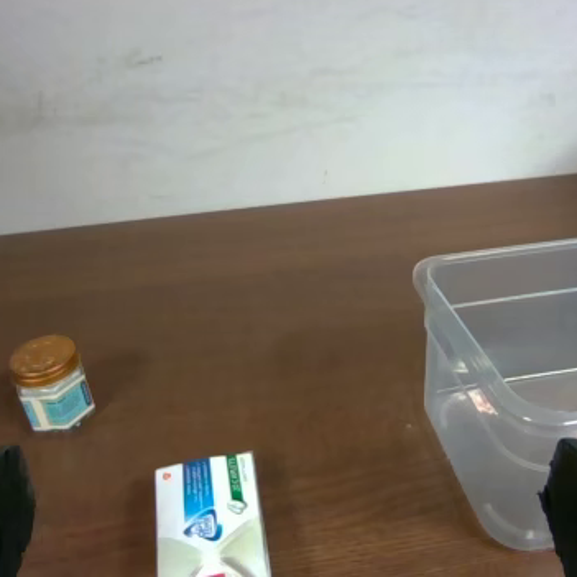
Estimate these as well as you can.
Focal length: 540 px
If you covered the right half of this photo with your hand, would most of the jar still be visible?
A. yes
B. no
A
From the camera's perspective, if the gripper moves sideways to knock the jar aside, is the gripper side closest to the jar its left or right?
A. left
B. right
A
